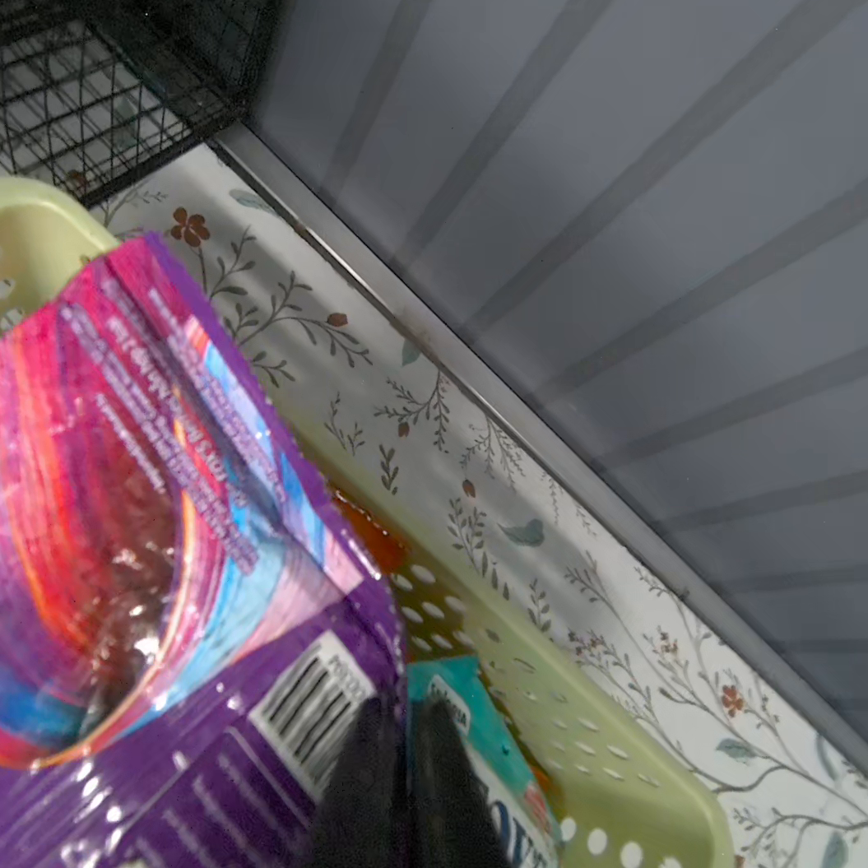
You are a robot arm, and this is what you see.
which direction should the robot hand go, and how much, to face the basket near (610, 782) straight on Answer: Right 7.8 cm, then down 13.2 cm
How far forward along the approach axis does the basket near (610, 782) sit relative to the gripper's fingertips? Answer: Approx. 7.3 cm
